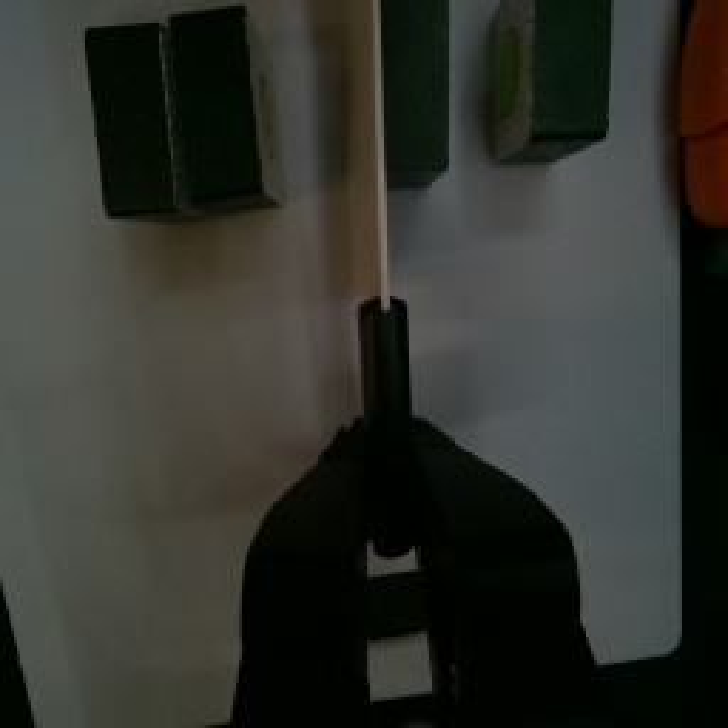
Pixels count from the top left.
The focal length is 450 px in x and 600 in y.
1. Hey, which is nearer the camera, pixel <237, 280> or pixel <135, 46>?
Pixel <135, 46>.
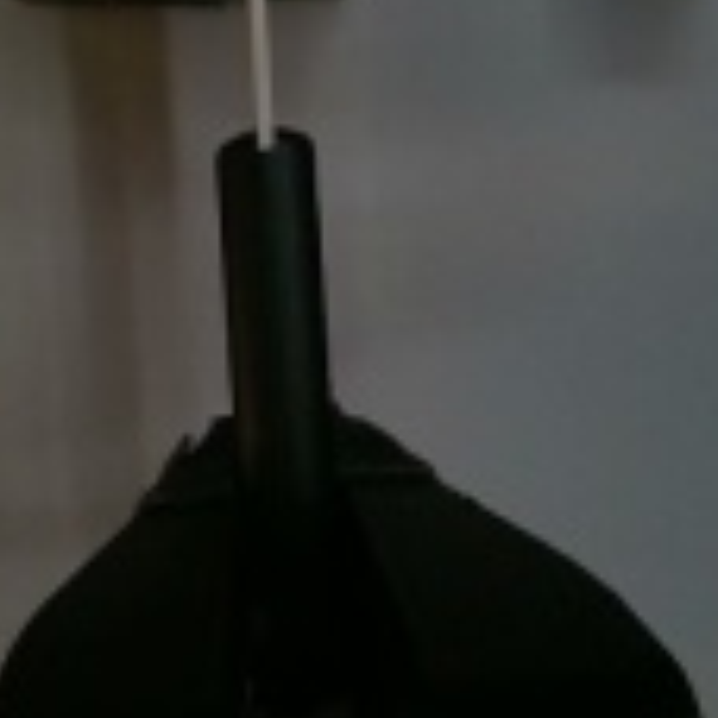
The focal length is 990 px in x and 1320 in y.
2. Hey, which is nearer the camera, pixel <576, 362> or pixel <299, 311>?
Pixel <299, 311>.
